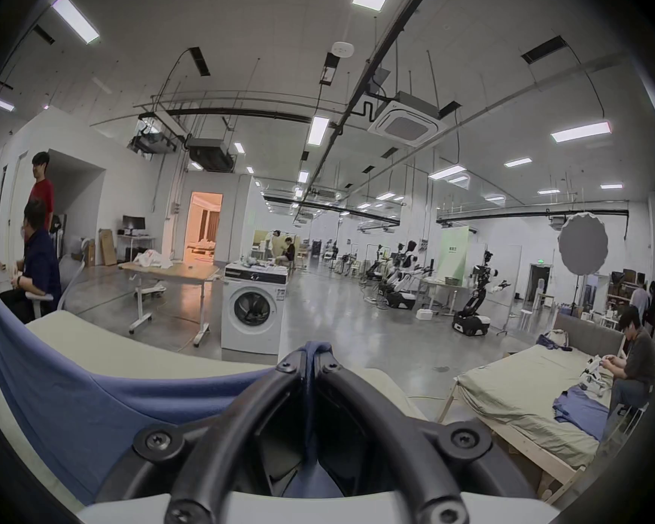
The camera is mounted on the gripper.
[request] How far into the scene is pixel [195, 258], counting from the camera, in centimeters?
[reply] 639.7
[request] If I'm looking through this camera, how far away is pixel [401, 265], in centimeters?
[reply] 497.4
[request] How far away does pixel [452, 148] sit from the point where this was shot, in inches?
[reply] 235.9
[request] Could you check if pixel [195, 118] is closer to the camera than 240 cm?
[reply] no
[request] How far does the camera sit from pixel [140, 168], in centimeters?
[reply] 420.4
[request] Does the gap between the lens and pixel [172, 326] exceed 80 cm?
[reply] yes
